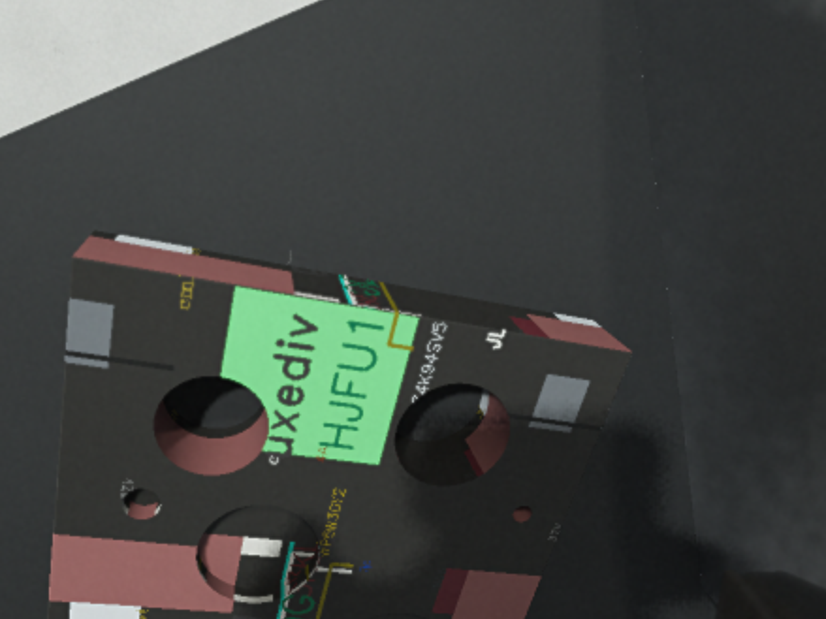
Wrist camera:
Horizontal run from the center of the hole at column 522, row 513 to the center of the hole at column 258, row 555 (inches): 3.3
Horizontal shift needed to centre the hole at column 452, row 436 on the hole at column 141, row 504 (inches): 3.6
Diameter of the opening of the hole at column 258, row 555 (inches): 1.5
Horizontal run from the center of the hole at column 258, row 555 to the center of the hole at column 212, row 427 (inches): 1.9
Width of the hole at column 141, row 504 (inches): 0.4
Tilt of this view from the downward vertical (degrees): 24
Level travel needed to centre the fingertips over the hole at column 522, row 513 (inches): 4.3
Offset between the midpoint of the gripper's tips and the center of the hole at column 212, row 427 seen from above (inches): 1.9
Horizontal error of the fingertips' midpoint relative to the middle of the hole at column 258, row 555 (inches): 3.6
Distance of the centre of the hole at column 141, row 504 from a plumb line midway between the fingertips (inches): 3.2
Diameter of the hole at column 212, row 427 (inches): 1.2
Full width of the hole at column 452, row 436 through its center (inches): 1.4
